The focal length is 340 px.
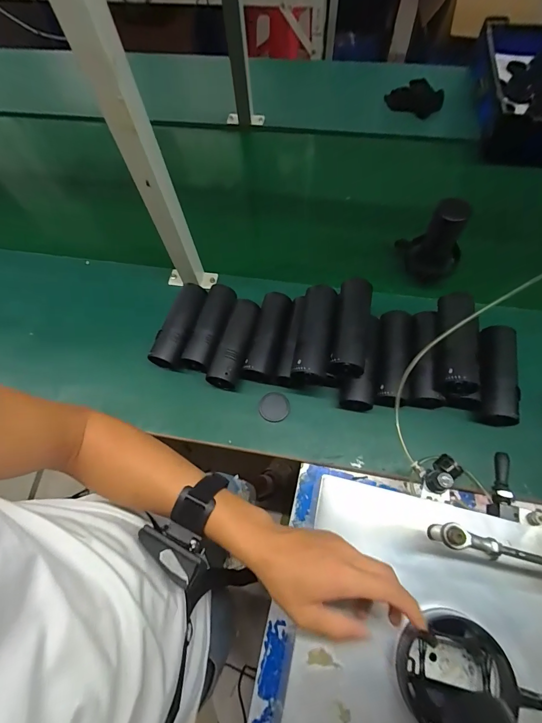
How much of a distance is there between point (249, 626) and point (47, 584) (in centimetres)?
78.4

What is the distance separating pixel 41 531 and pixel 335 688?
30.6 cm

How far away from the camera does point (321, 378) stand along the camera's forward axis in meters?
0.542

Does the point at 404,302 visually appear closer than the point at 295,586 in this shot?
No

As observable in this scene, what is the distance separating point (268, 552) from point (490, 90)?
46.96 inches

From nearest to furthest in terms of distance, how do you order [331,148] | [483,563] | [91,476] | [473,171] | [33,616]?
1. [33,616]
2. [91,476]
3. [483,563]
4. [473,171]
5. [331,148]

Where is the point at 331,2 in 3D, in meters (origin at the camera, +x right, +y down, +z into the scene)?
(0.253, -1.509, 1.414)

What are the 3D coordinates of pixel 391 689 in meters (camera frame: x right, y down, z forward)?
(0.114, 0.309, 0.317)

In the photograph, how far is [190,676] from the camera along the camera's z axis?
37.3 centimetres

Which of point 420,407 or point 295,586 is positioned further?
point 420,407

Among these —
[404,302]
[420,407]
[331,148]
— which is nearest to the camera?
[420,407]

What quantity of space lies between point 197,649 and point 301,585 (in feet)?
0.687

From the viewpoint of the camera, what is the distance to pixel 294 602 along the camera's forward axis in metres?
0.283

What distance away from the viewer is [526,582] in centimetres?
35.2

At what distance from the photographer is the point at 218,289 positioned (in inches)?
24.87

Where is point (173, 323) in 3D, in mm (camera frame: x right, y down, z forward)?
(-176, -68, 607)

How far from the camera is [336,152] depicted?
1.045 metres

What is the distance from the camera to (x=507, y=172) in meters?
0.877

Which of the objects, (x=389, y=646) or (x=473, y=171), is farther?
(x=473, y=171)

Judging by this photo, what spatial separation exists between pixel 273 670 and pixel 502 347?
596 millimetres

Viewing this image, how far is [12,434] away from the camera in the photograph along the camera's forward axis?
244 millimetres

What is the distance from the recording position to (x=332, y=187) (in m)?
1.158

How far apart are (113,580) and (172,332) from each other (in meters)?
0.397
